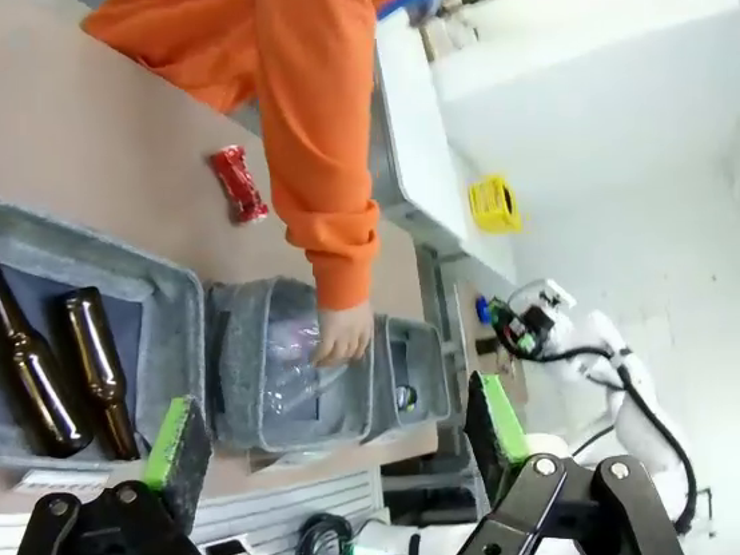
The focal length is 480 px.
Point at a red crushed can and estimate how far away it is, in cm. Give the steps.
Position in the image: (239, 183)
Edges: (222, 149), (252, 221)
Apparent size = √((252 − 222)² + (221 − 149)²) = 78 px
Actual size ≈ 11.9 cm
Depth = focal length × actual size / apparent size = 480 × 11.9 / 78 = 73.2 cm
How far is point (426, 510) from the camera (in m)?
2.52
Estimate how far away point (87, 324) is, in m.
0.45
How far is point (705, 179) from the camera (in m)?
2.61
